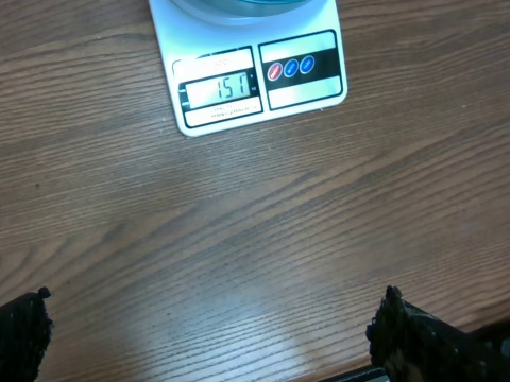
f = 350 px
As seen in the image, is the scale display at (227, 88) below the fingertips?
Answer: no
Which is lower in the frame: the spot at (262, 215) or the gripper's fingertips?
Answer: the gripper's fingertips
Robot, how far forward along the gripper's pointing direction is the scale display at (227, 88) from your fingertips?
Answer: 23.0 centimeters
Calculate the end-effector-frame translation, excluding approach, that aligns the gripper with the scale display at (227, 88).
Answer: right by 0.9 centimeters, then up by 2.2 centimeters
